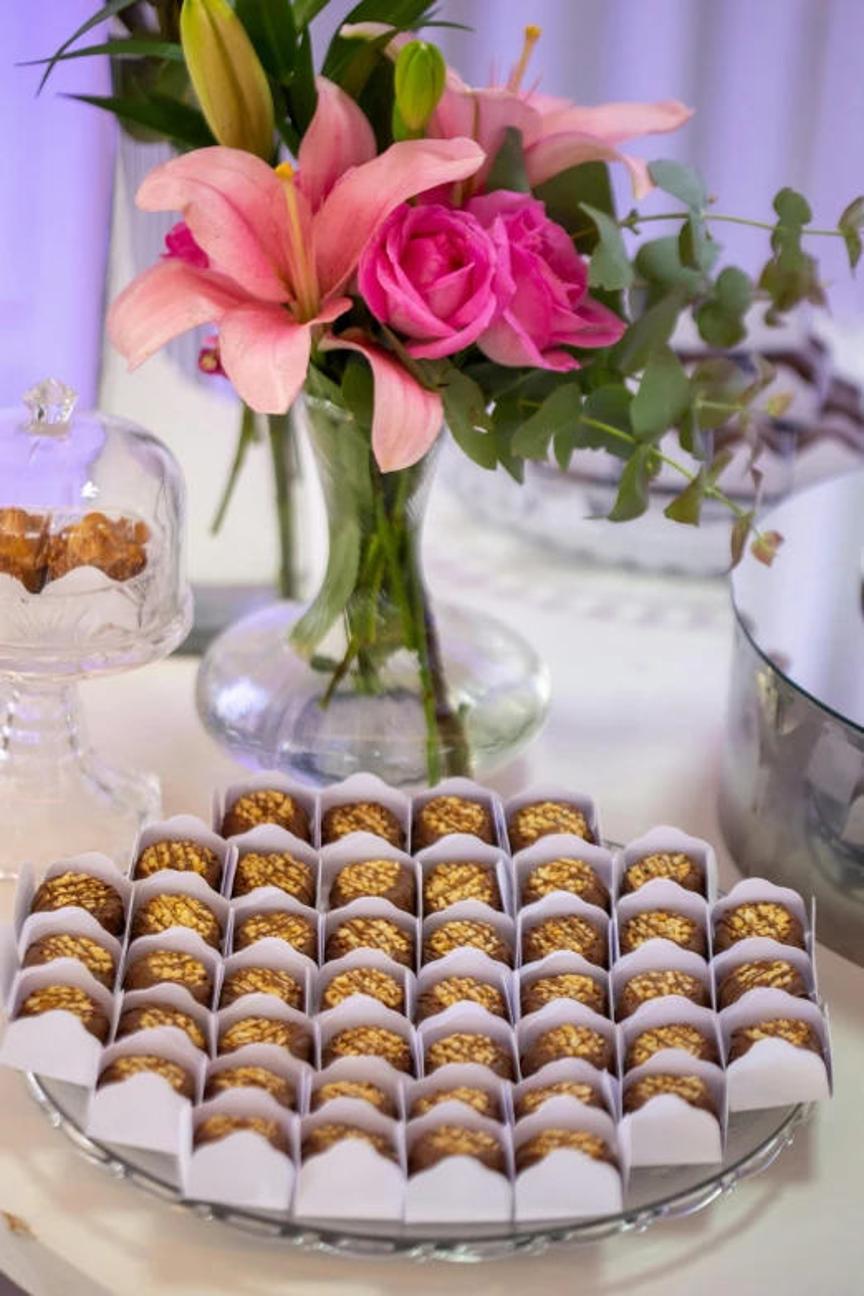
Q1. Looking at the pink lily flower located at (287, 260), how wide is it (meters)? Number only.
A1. 0.157

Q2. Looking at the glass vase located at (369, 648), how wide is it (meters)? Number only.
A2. 0.152

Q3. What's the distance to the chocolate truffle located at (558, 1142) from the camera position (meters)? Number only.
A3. 0.897

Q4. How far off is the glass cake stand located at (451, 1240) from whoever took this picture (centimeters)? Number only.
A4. 89.2

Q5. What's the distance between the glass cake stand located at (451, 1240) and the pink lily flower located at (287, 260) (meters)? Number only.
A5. 0.422

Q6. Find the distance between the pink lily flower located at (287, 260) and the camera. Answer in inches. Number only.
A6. 40.4

